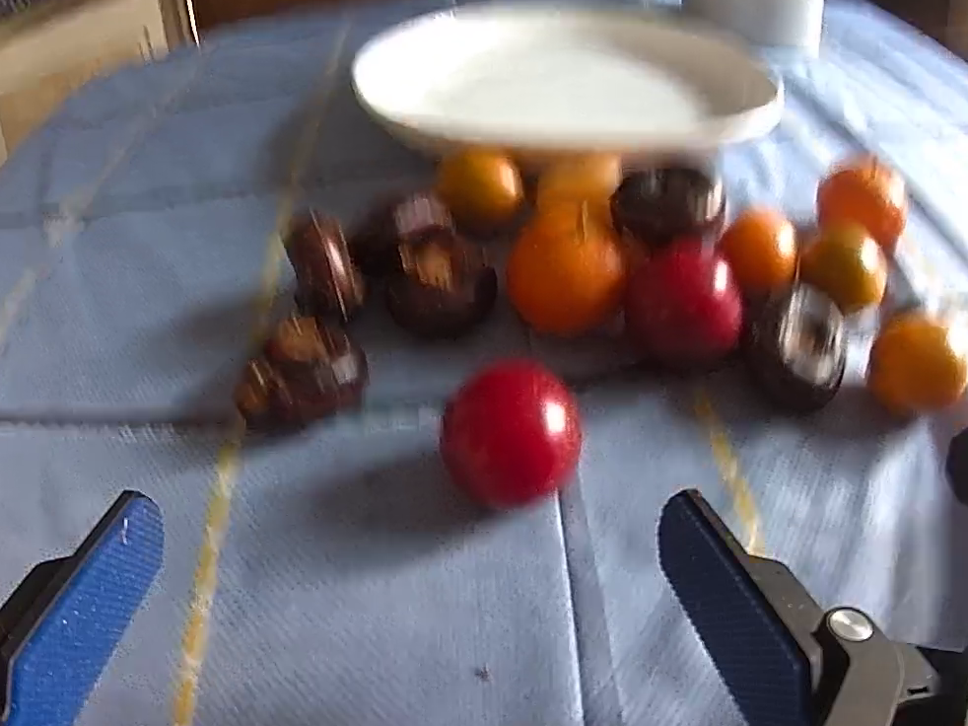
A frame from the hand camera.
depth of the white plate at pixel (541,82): 37.4 cm
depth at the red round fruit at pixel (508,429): 15.0 cm
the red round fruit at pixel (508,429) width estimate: 3.8 cm
